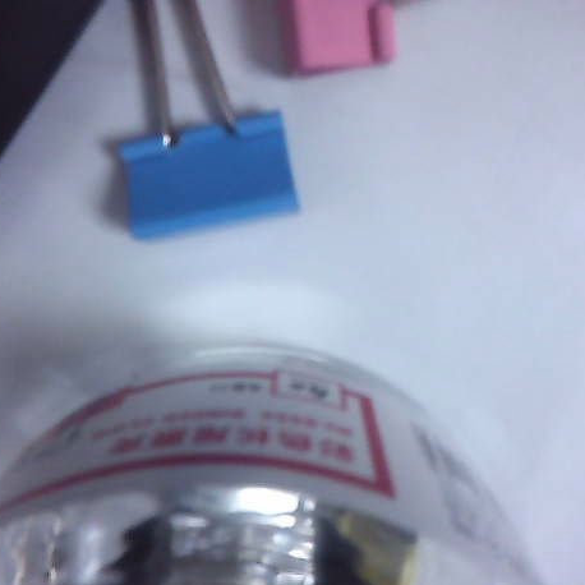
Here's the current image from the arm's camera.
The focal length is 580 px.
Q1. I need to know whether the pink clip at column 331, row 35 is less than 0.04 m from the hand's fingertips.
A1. No

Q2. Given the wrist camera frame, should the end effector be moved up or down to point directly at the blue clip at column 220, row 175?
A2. up

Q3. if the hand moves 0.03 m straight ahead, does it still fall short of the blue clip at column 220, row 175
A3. No

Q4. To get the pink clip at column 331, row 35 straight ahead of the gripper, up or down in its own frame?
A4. Up

